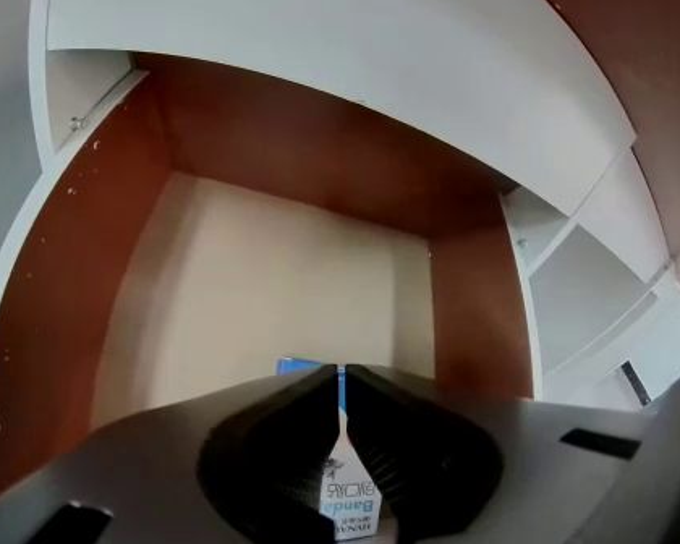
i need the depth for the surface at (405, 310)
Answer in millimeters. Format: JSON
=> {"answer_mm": 221}
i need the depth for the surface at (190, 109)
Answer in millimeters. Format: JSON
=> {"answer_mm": 138}
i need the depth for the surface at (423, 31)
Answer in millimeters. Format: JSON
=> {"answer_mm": 59}
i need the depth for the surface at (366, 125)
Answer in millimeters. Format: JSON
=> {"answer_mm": 149}
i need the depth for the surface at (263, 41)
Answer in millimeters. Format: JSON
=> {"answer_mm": 59}
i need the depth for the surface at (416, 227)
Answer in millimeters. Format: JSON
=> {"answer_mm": 243}
